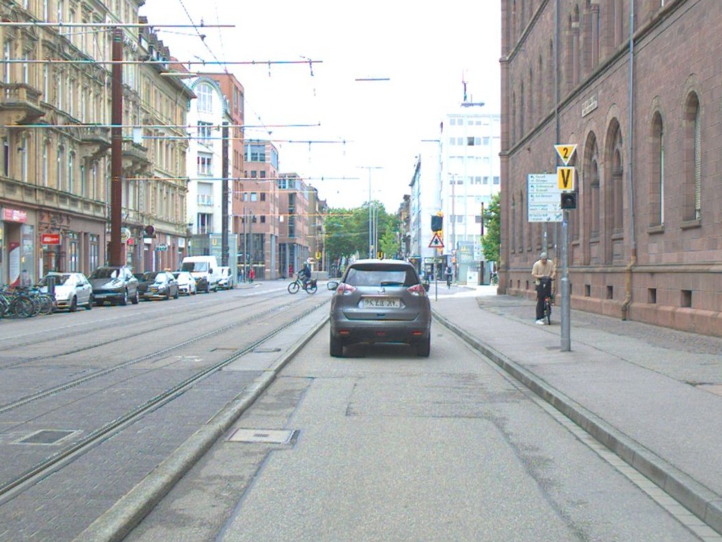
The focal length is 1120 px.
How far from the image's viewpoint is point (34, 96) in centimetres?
5059

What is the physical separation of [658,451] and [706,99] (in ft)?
52.9

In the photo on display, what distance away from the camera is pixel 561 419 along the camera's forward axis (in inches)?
467

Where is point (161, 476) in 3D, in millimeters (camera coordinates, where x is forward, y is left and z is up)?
(7991, 1417, -1391)

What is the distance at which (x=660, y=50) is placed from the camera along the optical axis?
27.3m

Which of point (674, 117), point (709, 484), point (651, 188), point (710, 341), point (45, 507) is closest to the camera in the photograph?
point (45, 507)

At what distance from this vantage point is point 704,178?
23822mm

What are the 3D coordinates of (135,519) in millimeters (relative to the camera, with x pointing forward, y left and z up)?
(6541, 1307, -1377)

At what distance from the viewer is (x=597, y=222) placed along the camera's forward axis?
3764 centimetres

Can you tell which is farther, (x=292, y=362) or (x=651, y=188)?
(x=651, y=188)

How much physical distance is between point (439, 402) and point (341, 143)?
4241 centimetres

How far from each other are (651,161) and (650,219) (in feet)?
4.64

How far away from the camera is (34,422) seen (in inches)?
423

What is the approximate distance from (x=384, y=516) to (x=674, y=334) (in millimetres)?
17576

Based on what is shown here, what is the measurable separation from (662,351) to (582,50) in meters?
21.1

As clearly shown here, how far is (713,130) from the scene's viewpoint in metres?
23.1

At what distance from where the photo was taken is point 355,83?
2079 inches

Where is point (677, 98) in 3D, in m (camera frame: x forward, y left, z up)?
(25.94, -7.41, 3.85)

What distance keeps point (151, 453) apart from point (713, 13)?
1814 centimetres

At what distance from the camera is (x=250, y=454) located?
31.2ft

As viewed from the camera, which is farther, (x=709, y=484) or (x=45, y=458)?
(x=45, y=458)

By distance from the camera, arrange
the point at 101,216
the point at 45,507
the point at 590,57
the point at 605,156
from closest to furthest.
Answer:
the point at 45,507
the point at 605,156
the point at 590,57
the point at 101,216

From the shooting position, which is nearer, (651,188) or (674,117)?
(674,117)
